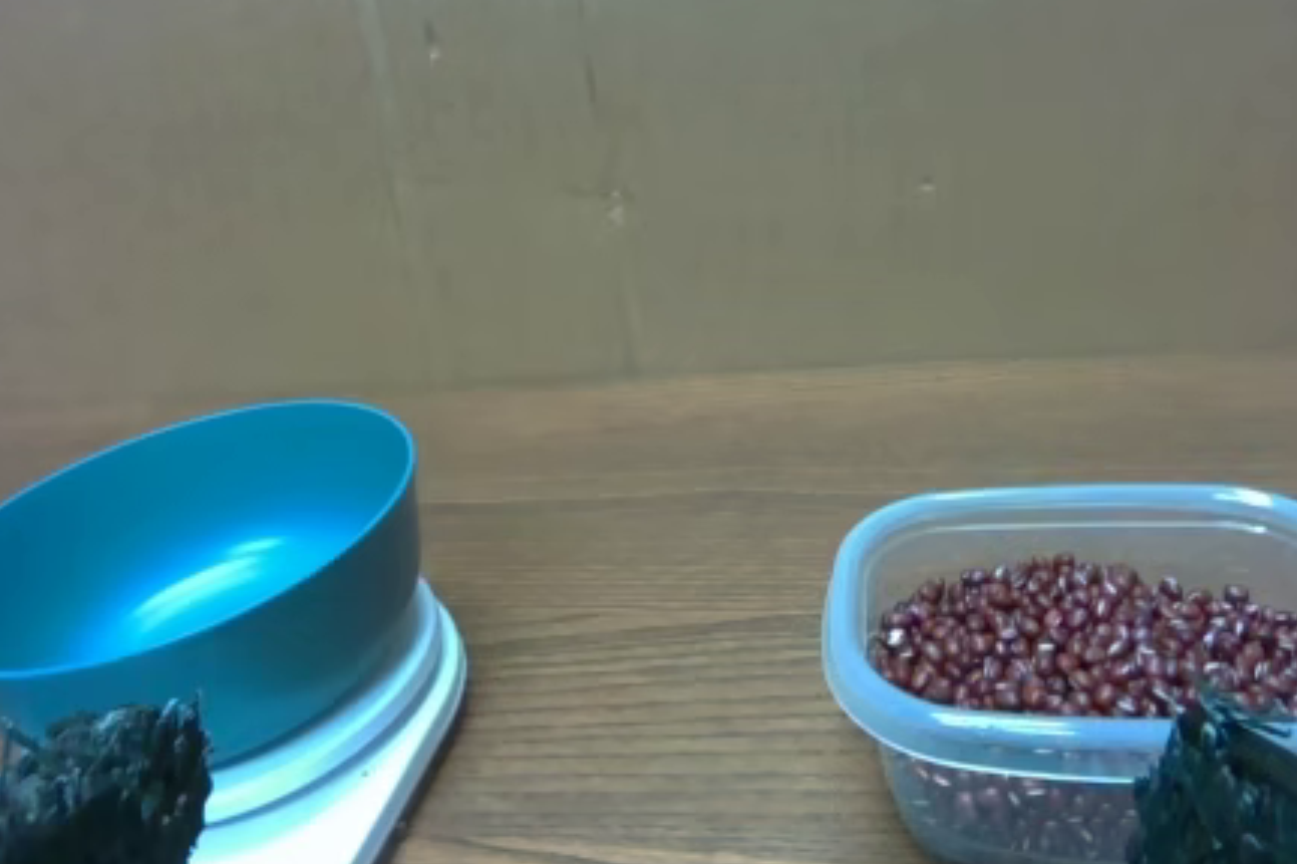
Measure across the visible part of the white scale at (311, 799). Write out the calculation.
Actual span ≈ 4.9 cm
Opposite edges: (272, 746), (401, 823)
Apparent span = sqrt((401 - 272)^2 + (823 - 746)^2) = 150 px
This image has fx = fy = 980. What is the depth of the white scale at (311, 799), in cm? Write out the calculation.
Distance from the camera = focal length * actual span / apparent span = 980 * 4.9 / 150 = 32.0 cm
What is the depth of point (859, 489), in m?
0.49
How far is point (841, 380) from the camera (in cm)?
61.3
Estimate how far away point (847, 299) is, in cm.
61.2
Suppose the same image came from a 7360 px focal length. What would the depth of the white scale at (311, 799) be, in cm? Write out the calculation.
Distance from the camera = focal length * actual span / apparent span = 7360 * 4.9 / 150 = 240.4 cm
